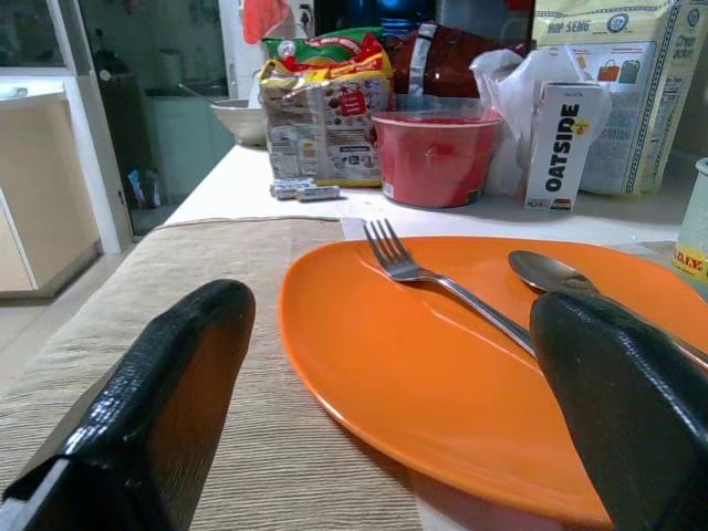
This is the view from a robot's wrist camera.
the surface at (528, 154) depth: 41.8 centimetres
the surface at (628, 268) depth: 28.4 centimetres
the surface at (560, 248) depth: 31.5 centimetres
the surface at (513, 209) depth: 44.1 centimetres
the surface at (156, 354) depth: 6.9 centimetres
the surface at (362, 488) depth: 15.9 centimetres
